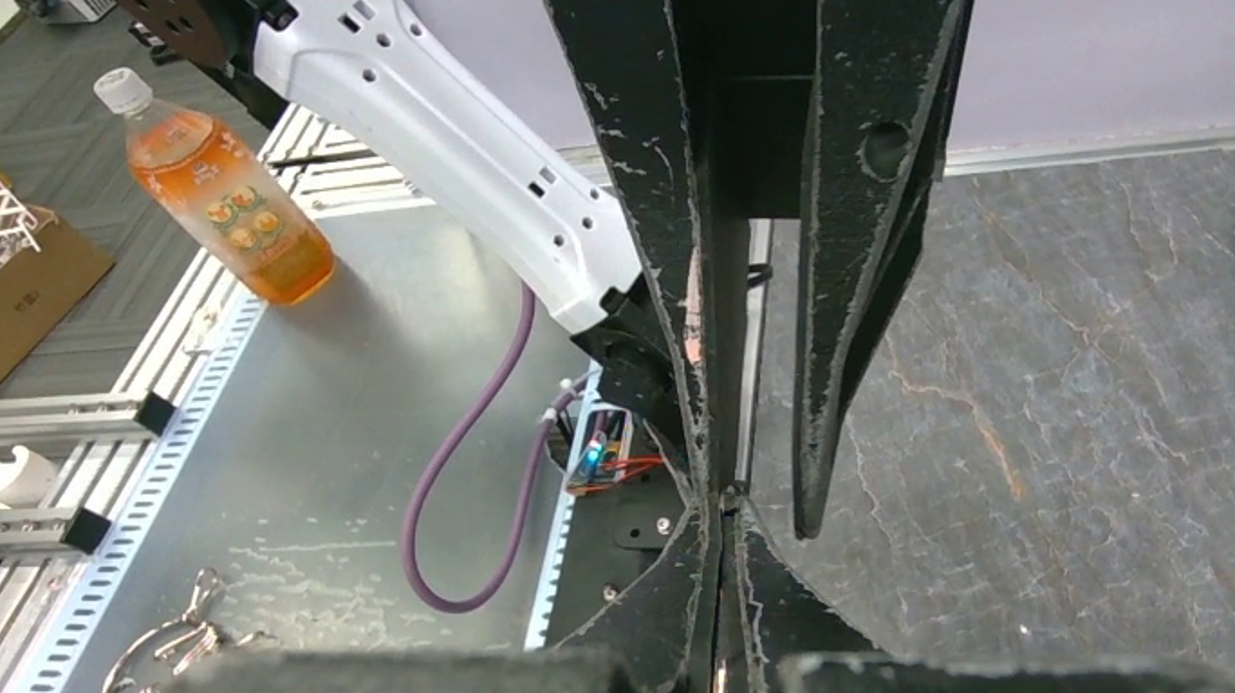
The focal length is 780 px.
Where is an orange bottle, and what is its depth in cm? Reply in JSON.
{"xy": [195, 168], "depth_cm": 58.7}
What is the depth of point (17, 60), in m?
3.171
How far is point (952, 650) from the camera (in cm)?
42.5
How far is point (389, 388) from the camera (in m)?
0.619
